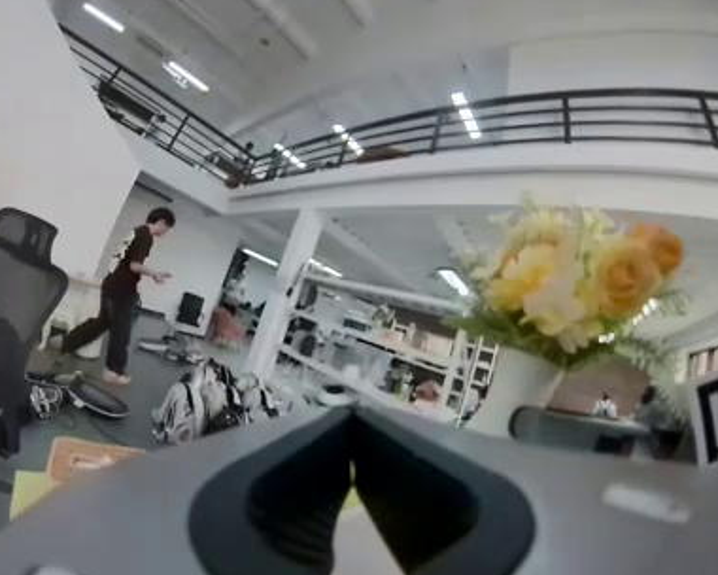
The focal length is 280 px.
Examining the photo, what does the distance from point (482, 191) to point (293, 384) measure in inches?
108.90

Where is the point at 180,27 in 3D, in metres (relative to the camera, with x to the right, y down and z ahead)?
(-3.668, -5.375, 3.929)

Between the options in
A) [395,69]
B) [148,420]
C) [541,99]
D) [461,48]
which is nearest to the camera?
[148,420]

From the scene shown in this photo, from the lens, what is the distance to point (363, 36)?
13.398ft

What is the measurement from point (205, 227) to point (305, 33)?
4.398 m

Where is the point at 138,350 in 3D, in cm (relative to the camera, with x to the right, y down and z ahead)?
(-269.7, 81.8, 294.4)

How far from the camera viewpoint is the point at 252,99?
5.912 metres

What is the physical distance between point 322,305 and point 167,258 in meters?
3.932

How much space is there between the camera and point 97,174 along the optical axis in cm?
201.4

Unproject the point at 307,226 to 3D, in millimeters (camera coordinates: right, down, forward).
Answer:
(-601, -714, 3218)

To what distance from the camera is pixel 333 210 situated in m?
3.112

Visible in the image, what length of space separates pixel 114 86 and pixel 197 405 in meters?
4.736

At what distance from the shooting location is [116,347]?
214.8 cm

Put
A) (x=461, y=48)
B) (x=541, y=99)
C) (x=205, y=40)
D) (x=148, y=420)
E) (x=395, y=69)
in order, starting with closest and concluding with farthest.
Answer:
(x=148, y=420), (x=541, y=99), (x=461, y=48), (x=395, y=69), (x=205, y=40)

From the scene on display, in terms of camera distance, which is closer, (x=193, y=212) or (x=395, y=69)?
(x=395, y=69)

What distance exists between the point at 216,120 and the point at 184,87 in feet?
3.875

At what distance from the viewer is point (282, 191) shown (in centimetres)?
366.6

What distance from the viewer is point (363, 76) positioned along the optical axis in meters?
3.903

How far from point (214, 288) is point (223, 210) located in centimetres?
192.3

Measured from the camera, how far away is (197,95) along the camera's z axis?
5.706m

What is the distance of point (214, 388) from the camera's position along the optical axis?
6.654 feet

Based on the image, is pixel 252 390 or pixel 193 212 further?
pixel 193 212

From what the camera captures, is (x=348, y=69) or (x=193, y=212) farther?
(x=193, y=212)
